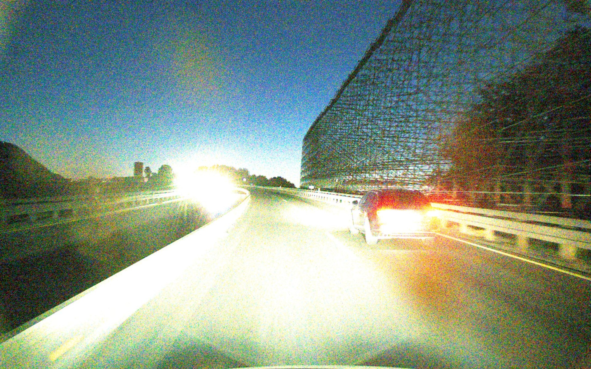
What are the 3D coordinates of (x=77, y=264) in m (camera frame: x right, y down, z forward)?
(-4.21, 1.49, 9.39)

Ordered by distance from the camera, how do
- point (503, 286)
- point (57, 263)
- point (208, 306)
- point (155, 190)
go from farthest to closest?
1. point (155, 190)
2. point (57, 263)
3. point (503, 286)
4. point (208, 306)

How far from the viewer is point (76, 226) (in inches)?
692

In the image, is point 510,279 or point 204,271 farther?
point 204,271

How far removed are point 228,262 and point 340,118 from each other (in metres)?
71.0

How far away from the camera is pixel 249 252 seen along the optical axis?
442 inches

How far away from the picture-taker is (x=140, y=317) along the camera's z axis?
5.74 meters

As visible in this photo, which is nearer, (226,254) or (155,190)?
(226,254)

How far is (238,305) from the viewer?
6.37 m

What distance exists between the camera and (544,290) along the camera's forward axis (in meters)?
7.47

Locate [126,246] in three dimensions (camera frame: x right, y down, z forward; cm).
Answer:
(-423, 151, 1212)

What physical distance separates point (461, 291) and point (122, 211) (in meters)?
23.4

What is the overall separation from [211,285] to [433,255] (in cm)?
566

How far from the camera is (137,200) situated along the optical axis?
31914mm

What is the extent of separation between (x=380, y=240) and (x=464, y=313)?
5952mm

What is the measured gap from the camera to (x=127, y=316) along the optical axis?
5449 millimetres

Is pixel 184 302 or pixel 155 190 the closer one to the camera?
pixel 184 302

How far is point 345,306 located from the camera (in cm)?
632

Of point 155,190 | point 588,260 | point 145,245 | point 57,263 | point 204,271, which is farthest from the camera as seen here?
point 155,190

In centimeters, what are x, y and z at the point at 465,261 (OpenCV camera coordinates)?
(341, 158, 1027)

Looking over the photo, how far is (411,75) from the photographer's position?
40.7 metres

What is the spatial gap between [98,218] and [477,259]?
16917mm

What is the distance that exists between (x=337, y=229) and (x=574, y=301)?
11.0 metres
